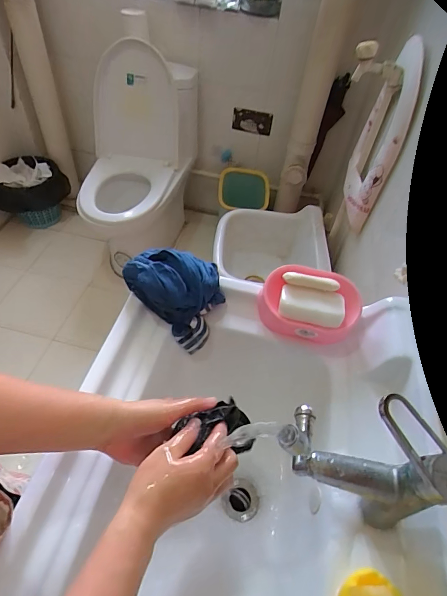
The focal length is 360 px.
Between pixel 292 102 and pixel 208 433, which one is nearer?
pixel 208 433

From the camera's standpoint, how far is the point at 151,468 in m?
0.352

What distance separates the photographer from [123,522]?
0.317 metres

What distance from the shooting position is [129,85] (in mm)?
1448

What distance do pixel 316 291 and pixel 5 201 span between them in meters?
1.751

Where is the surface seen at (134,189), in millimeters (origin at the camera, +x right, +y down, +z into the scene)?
(-401, -488, 1623)

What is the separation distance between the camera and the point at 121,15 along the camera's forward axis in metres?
1.444

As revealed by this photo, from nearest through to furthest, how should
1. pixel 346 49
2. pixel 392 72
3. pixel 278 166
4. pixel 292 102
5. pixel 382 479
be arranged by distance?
pixel 382 479, pixel 392 72, pixel 346 49, pixel 292 102, pixel 278 166

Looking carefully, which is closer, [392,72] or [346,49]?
[392,72]

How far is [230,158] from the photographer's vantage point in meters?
1.762

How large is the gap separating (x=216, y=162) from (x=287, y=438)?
1842mm

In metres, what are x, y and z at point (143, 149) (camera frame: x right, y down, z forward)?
(-0.350, -0.647, 1.572)

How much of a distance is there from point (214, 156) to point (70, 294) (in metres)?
1.013

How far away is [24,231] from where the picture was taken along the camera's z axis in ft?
6.025

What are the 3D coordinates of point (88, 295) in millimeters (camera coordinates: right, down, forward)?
(-619, -9, 1652)

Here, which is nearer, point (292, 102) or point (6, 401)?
point (6, 401)

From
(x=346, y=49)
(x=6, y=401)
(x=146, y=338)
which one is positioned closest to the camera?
(x=6, y=401)

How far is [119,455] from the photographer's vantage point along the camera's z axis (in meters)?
0.394

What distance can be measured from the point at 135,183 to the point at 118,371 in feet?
4.089

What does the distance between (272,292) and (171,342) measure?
19.0 cm

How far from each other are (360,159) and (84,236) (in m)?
1.372

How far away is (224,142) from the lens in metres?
1.822

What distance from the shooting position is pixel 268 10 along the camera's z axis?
4.206 ft
